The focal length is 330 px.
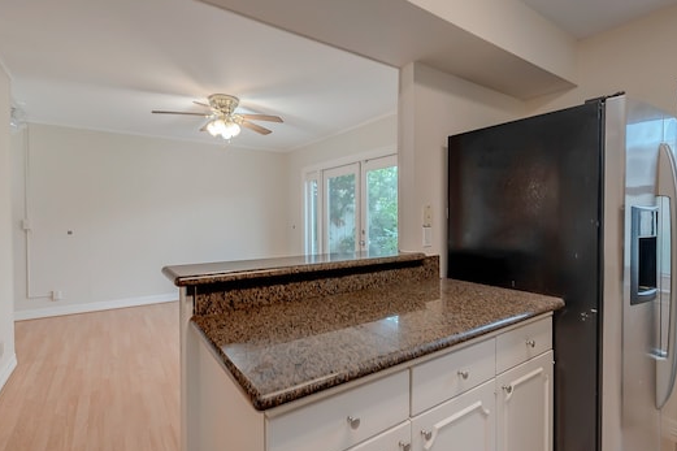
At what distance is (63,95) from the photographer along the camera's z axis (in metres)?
3.05

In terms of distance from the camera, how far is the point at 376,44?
67.8 inches

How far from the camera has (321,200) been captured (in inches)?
204

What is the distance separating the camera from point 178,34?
2.06 m

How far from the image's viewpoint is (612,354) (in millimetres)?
1436

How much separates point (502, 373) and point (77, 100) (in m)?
4.21

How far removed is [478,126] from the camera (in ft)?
7.43

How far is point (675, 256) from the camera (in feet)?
5.31

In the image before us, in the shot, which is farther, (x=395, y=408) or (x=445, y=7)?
(x=445, y=7)

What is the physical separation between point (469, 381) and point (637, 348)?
872 millimetres

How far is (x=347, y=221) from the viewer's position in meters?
4.82

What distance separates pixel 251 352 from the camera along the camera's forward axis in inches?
34.6

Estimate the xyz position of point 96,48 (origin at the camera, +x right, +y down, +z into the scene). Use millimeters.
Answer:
(-1682, -1224, 2191)

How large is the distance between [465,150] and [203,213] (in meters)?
4.28

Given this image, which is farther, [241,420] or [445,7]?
[445,7]

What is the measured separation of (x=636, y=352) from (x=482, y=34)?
1583 mm

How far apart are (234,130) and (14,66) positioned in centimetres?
172

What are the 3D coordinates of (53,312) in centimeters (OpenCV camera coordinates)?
(-362, 110, 398)

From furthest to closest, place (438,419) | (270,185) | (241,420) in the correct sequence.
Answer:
(270,185)
(438,419)
(241,420)

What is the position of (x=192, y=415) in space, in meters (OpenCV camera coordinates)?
(-0.53, 0.68, 1.16)

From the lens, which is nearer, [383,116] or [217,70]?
[217,70]

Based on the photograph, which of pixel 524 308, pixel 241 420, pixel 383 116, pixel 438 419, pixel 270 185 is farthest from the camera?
pixel 270 185

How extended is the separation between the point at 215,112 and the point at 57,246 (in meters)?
2.88
